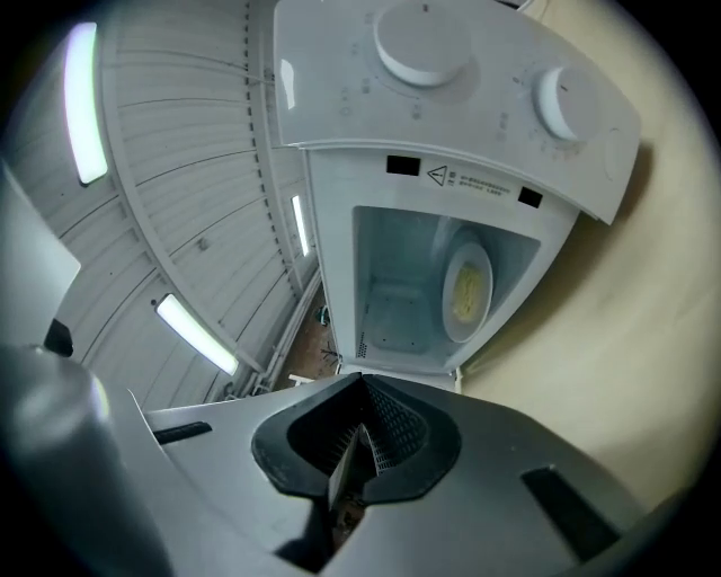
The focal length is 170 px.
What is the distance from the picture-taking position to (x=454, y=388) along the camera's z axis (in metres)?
0.302

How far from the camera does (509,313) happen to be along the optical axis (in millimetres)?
185

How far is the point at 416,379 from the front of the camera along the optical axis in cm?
31.4

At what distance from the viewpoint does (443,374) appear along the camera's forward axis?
31.9 cm

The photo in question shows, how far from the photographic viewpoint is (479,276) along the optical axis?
193mm

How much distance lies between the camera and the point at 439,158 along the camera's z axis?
0.315 feet

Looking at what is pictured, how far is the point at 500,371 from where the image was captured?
22.4 centimetres
